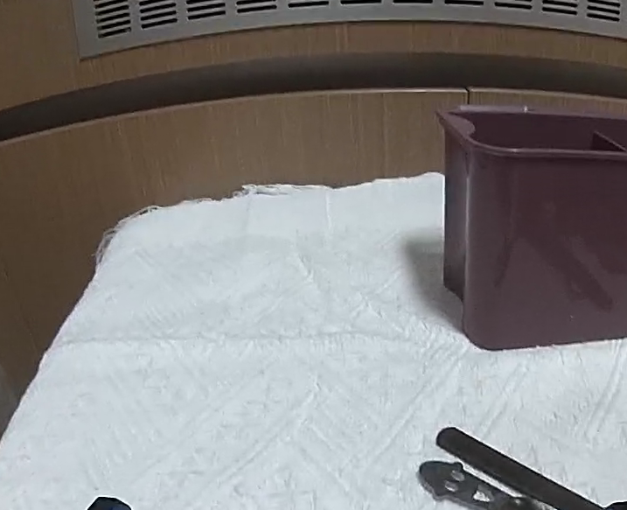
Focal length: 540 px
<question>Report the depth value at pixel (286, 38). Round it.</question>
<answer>Approximately 38 cm.</answer>
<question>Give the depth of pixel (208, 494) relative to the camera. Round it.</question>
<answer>Its depth is about 19 cm.</answer>
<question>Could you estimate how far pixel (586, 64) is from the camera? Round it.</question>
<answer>It's 37 cm away.</answer>
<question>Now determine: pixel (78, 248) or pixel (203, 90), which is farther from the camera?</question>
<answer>pixel (78, 248)</answer>
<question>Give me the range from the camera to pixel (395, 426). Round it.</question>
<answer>About 22 cm from the camera.</answer>
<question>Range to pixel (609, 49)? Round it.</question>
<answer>Roughly 36 cm from the viewpoint.</answer>
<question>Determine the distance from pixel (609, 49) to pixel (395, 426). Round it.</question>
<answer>That's roughly 34 cm.</answer>
